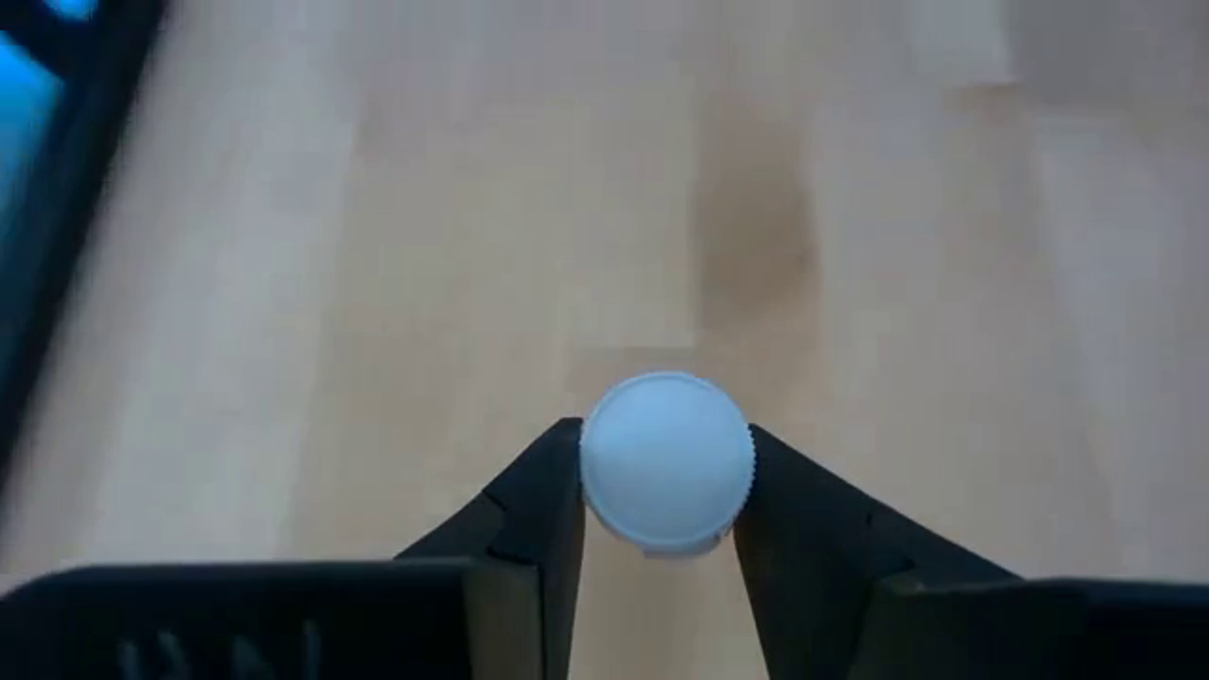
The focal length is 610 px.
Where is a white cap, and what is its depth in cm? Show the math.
Location: (665, 441)
Opposite edges: (667, 373), (667, 554)
Size in the image = 554 - 373 = 181 px
Physical size ≈ 2.8 cm
Distance from the camera = focal length · physical size / size in the image = 610 · 2.8 / 181 = 9.4 cm
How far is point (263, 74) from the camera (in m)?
0.271
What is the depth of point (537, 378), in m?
0.223
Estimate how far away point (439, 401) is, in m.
0.221
